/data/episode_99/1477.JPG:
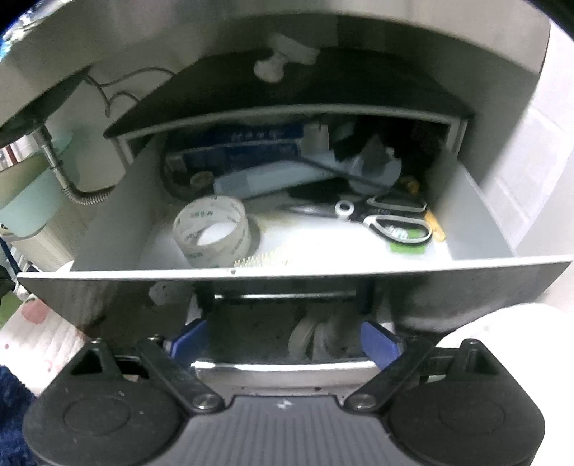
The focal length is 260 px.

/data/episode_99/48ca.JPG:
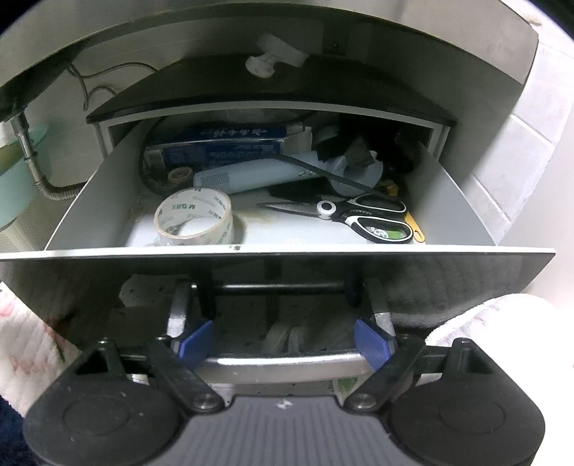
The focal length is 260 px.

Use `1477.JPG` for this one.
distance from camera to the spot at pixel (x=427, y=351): 7.9 centimetres.
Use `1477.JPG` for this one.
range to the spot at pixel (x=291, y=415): 5.3 centimetres.
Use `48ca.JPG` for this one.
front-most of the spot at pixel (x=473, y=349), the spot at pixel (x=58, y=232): The spot at pixel (x=473, y=349).
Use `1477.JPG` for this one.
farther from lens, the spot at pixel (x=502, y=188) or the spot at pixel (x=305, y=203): The spot at pixel (x=305, y=203).
